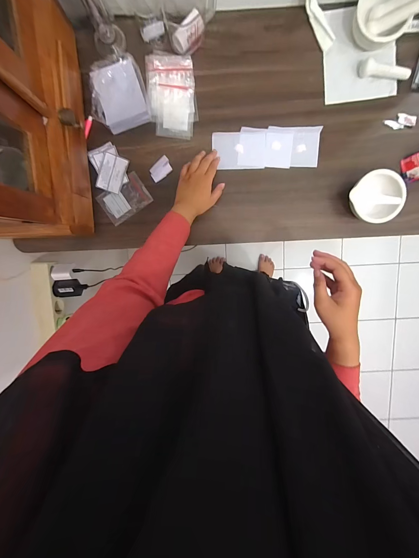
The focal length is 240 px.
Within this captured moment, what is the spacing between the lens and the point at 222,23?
481 mm

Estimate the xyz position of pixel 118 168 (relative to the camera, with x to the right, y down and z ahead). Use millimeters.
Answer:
(-188, -228, 499)

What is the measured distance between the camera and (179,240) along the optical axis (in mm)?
421

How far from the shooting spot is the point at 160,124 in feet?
1.618

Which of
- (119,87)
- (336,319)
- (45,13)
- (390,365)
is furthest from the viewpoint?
(390,365)

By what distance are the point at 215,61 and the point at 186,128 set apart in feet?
0.436

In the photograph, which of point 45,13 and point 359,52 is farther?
point 359,52

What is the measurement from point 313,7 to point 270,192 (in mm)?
332

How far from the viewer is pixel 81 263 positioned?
2.789 ft

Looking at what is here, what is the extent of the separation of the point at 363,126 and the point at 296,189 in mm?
180

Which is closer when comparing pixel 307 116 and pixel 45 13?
pixel 45 13

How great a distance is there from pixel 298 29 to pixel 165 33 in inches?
10.29

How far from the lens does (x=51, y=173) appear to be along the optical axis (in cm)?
39.8

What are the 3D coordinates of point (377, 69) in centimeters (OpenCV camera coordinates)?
(32.5, -40.6, 46.6)

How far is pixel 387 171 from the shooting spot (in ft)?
1.510

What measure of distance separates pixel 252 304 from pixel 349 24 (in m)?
0.586

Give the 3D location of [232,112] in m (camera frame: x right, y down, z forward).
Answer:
(0.047, -0.340, 0.493)

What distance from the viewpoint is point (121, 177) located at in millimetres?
502

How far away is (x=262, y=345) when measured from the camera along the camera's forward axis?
9.37 inches

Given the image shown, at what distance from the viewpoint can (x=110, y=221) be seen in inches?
20.58

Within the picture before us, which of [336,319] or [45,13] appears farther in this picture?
[45,13]

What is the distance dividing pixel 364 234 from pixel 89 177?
1.884ft

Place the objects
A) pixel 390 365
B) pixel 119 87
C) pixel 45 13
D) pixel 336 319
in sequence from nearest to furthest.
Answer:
pixel 336 319 < pixel 45 13 < pixel 119 87 < pixel 390 365
